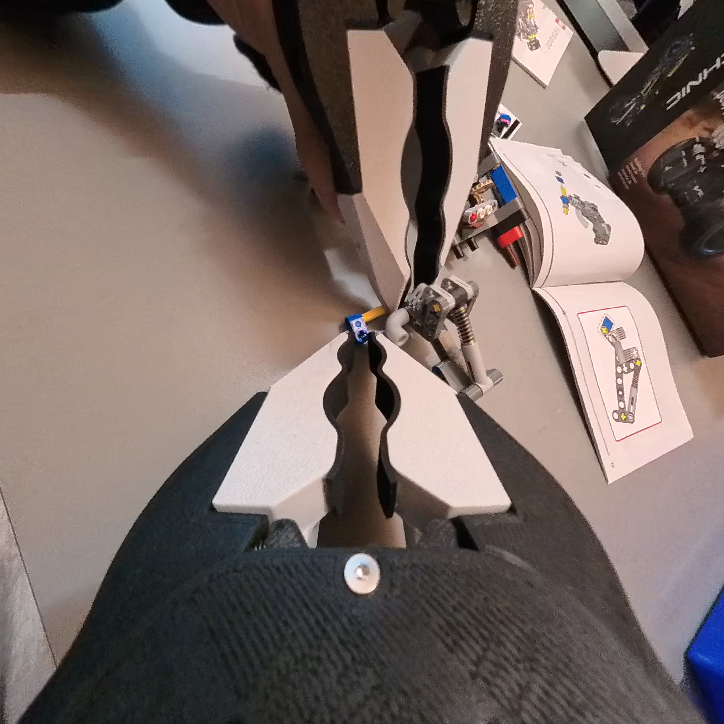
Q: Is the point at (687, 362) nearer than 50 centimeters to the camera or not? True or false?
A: true
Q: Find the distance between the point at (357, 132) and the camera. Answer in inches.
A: 3.9 inches
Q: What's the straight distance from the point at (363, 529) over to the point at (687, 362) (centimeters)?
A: 30.4 centimeters
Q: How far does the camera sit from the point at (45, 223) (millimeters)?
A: 125 millimeters
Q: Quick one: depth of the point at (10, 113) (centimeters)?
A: 13.2 centimeters
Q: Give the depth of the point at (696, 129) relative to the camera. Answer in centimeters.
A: 23.5 centimeters
